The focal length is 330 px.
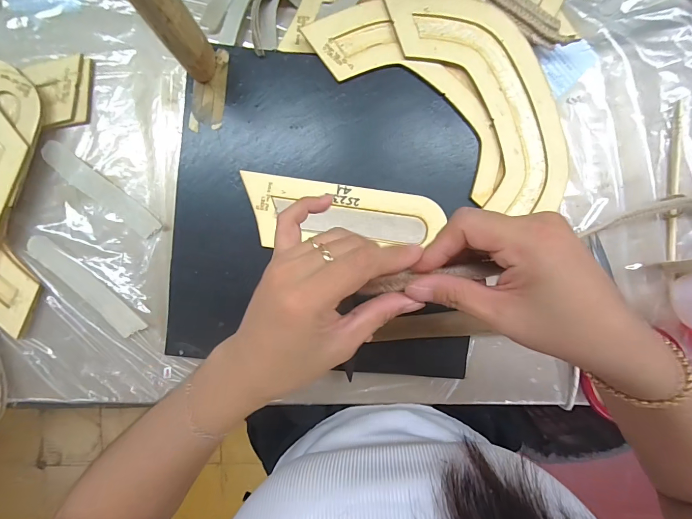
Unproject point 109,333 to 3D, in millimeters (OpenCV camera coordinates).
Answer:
(-253, 79, 352)

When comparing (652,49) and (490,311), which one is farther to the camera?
(652,49)

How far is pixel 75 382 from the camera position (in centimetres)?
35.7

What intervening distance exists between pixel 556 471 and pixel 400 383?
1.964 ft

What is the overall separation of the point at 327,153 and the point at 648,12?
35.6 centimetres

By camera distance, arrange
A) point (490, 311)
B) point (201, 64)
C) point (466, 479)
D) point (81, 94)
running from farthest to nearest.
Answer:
point (81, 94) → point (201, 64) → point (466, 479) → point (490, 311)

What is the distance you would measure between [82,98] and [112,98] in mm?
30

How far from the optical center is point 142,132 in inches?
13.33

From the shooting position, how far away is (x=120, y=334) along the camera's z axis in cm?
35.0

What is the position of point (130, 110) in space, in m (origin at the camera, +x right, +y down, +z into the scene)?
(-0.222, -0.154, 0.339)

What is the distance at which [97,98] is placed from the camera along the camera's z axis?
0.338 metres

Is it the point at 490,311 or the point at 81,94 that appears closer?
the point at 490,311

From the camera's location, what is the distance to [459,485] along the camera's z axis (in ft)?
0.652

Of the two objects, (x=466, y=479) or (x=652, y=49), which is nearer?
(x=466, y=479)

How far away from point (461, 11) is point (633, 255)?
0.303 metres

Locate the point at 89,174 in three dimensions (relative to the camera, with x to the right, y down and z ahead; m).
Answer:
(-0.265, -0.088, 0.341)

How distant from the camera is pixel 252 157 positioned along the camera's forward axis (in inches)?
12.66

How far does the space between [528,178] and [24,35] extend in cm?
52.1

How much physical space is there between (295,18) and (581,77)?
0.963ft

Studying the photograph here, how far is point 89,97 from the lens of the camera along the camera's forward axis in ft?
1.107

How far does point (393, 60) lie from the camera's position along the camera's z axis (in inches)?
12.35

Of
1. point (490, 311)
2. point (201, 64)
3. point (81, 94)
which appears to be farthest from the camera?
point (81, 94)

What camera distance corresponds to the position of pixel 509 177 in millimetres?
317
